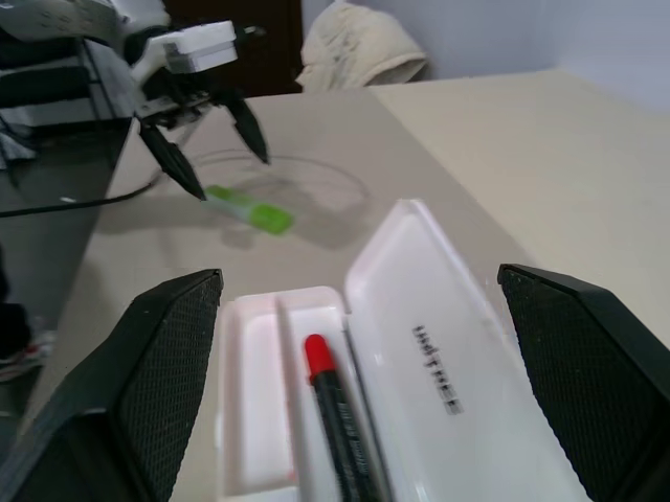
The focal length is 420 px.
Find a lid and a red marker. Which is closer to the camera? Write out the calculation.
Lid: pixel (464, 431), depth ≈ 18.4 cm
Red marker: pixel (345, 445), depth ≈ 21.6 cm
Compare the depths: 18.4 < 21.6
Answer: lid
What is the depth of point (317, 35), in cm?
127.7
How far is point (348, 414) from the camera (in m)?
0.230
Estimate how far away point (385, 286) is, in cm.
27.0
